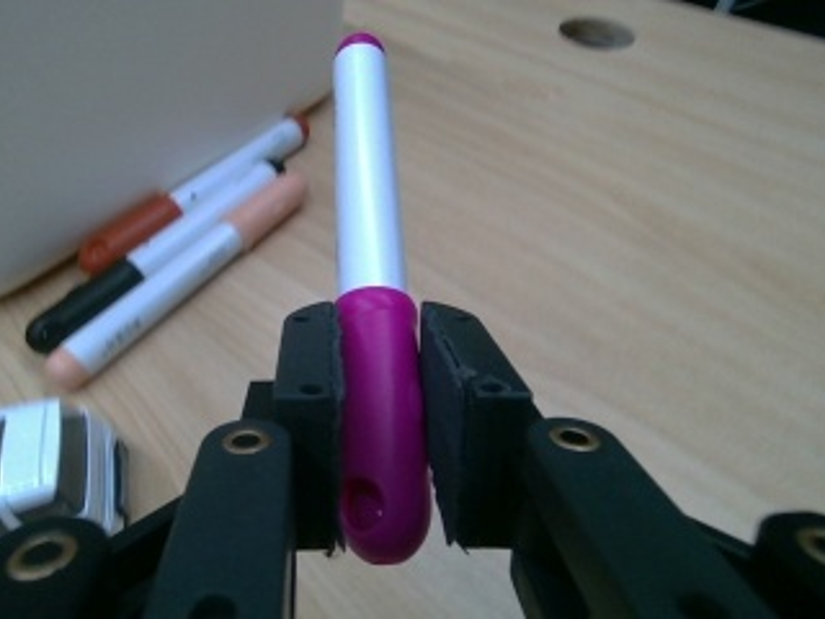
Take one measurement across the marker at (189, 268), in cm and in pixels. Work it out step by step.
Physical span ≈ 13.3 cm
Edge pixels: (51, 380), (302, 178)
Apparent span = √((302 - 51)² + (380 - 178)²) = 322 px
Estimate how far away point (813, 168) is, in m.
0.279
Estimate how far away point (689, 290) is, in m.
0.227
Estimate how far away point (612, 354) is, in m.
0.207
